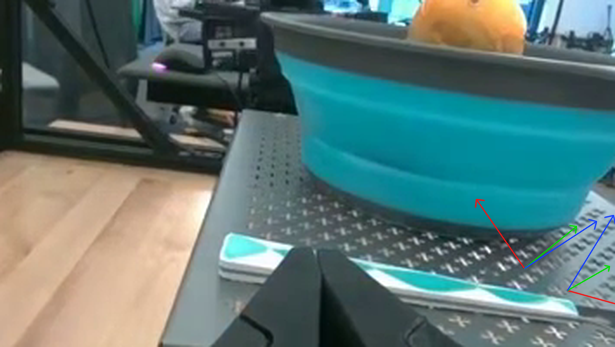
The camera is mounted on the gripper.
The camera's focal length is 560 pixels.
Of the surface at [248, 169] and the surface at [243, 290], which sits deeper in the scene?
the surface at [248, 169]
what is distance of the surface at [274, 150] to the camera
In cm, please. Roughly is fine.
35 cm
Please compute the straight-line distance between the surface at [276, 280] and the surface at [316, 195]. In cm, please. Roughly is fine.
19 cm
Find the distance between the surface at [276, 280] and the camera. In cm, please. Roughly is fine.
9 cm
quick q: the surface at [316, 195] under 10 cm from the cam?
no
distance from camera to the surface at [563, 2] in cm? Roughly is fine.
508 cm
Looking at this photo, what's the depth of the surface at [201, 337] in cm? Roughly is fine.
15 cm
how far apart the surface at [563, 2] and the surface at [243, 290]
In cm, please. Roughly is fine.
562 cm
